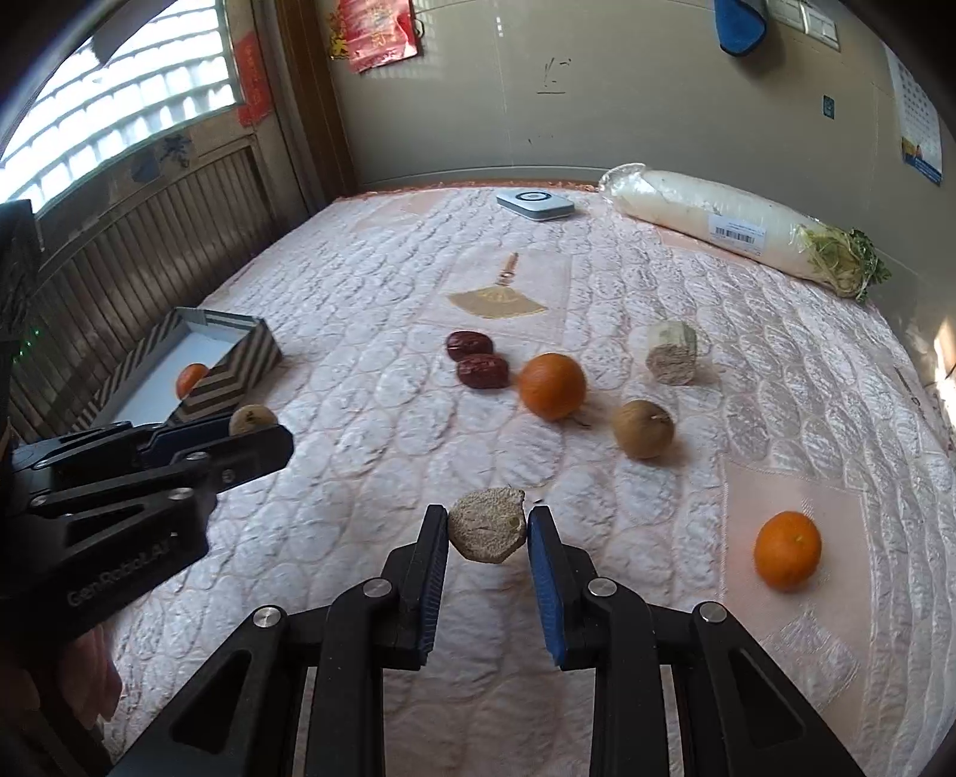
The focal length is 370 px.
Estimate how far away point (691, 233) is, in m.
0.298
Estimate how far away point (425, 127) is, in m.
0.573
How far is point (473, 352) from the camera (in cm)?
20.5
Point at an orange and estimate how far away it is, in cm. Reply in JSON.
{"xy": [552, 384], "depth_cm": 16.3}
